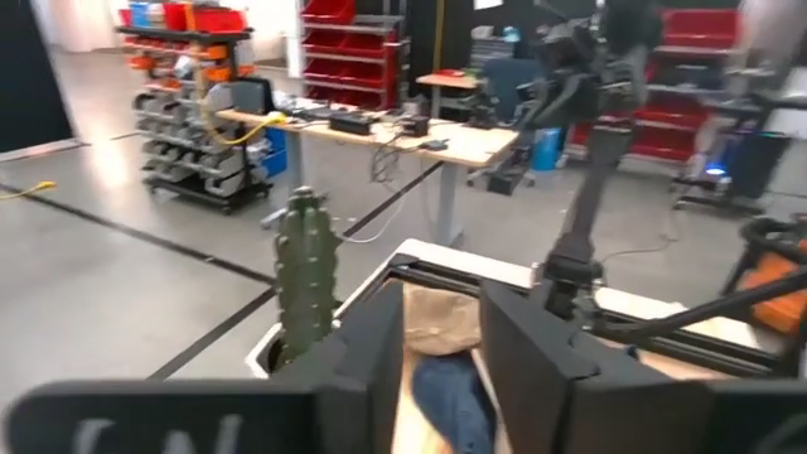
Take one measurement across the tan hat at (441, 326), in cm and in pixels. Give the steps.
Physical size: about 10.5 cm
Edges: (441, 290), (441, 355)
Apparent size = 355 - 290 = 65 px
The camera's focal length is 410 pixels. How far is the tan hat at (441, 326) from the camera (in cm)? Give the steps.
Distance = focal length * physical size / apparent size = 410 * 10.5 / 65 = 66.2 cm
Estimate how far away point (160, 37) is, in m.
2.72
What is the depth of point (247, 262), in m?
2.63
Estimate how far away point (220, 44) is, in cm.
270.4
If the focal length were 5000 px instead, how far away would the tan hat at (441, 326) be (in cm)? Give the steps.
Distance = focal length * physical size / apparent size = 5000 * 10.5 / 65 = 807.7 cm
